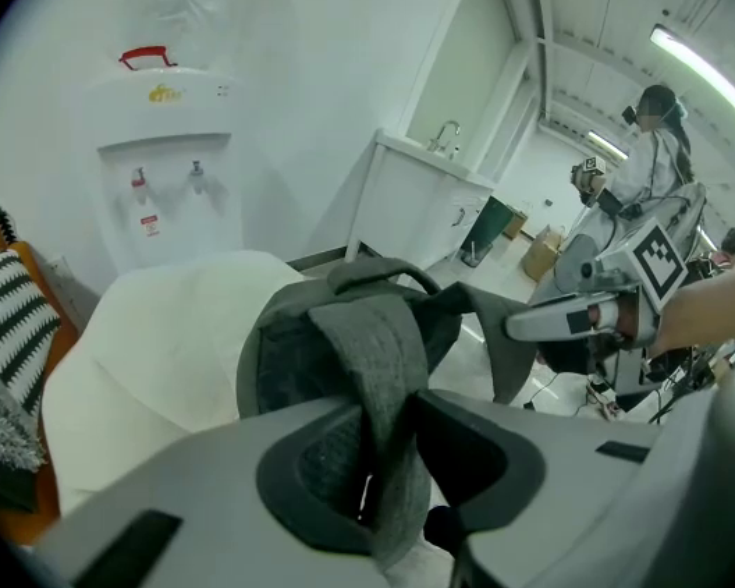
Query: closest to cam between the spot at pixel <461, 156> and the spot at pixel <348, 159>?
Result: the spot at pixel <348, 159>
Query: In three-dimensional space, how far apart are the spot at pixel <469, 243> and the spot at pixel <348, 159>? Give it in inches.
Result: ~61.7 in
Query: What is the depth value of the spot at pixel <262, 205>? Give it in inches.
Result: ~30.1 in
